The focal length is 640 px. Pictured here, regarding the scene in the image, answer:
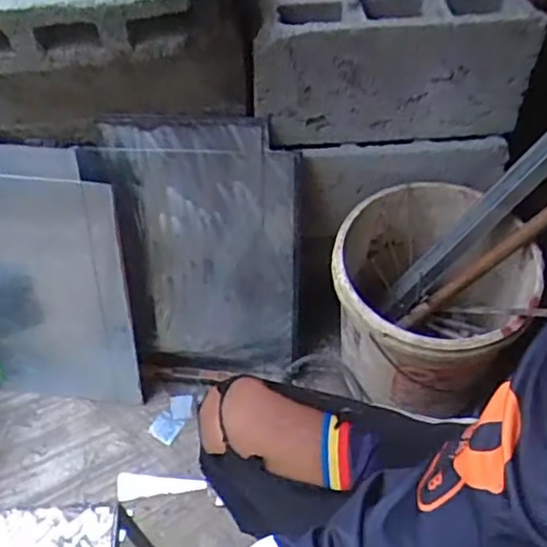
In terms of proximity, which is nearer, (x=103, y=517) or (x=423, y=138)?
(x=103, y=517)

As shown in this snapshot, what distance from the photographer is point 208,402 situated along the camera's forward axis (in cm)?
61.5

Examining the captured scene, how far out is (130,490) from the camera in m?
1.12

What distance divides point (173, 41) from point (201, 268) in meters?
0.42

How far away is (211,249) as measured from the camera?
1.11m

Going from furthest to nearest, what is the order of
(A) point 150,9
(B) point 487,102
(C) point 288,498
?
(B) point 487,102, (A) point 150,9, (C) point 288,498

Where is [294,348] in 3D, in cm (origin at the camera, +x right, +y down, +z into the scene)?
(4.2, 14.6, 124.6)

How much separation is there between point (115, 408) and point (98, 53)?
2.192 feet

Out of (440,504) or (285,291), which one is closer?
(440,504)

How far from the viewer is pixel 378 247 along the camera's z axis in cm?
114.1

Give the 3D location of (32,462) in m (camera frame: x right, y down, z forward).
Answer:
(-0.434, 0.341, 1.151)

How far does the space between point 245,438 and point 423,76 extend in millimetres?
615

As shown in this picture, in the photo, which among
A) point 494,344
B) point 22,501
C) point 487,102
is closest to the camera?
point 494,344

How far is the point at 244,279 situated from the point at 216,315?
106 millimetres

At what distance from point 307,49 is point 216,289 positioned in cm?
46.8

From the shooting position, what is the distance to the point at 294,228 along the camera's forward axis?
1.09 m

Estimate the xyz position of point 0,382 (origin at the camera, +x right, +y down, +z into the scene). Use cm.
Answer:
(-52.4, 20.9, 122.7)

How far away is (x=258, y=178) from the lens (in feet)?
3.38

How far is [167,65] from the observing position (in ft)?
2.90

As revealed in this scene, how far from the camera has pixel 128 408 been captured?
3.990ft

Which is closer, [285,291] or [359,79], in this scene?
[359,79]

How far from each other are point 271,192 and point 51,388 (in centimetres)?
58.2

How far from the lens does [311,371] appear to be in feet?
4.04
